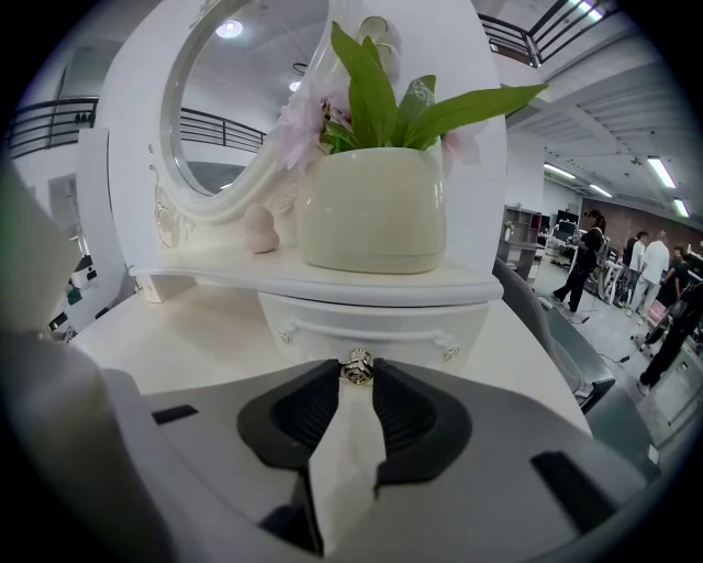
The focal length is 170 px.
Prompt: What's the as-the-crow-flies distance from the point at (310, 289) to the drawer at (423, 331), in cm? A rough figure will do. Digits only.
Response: 8

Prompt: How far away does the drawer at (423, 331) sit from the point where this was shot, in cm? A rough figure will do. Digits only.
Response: 11

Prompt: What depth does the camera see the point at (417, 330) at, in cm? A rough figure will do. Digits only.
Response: 11

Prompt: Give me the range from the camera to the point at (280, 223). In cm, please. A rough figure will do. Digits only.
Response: 24

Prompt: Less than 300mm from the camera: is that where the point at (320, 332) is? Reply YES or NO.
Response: YES.

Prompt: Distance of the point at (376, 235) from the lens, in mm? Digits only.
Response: 99

